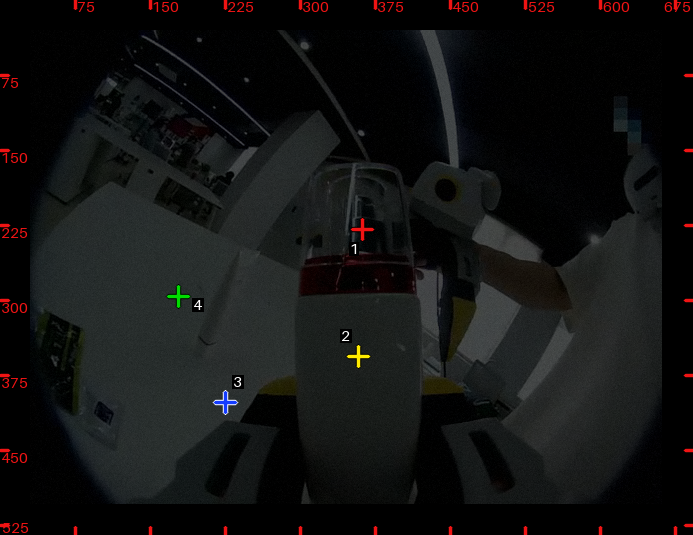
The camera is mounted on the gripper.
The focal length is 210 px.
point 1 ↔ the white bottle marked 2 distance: 4 cm.
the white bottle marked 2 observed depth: 6 cm.
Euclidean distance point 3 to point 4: 25 cm.
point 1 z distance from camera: 7 cm.
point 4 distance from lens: 31 cm.
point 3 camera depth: 20 cm.
